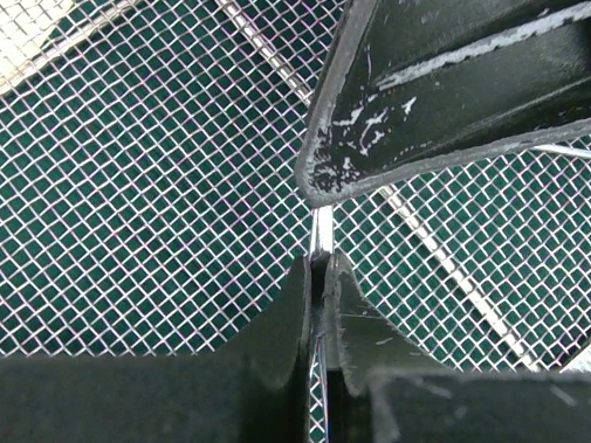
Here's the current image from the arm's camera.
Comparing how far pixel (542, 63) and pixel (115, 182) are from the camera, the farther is pixel (115, 182).
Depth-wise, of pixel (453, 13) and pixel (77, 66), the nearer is pixel (453, 13).
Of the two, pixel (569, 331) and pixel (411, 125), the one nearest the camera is pixel (411, 125).
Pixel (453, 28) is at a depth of 105 millimeters.
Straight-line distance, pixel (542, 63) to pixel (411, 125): 31 millimeters.
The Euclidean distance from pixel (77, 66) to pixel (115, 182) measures 45 millimeters.
